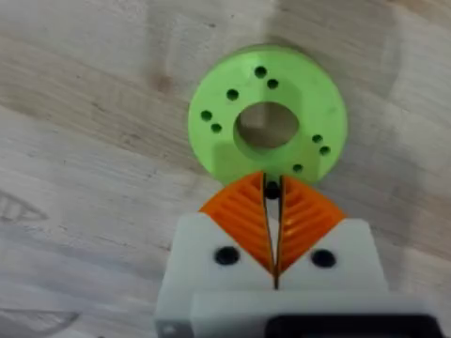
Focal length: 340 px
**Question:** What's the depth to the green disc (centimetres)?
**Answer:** That's 17.4 centimeters.

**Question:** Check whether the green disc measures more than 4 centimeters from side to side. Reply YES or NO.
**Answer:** YES

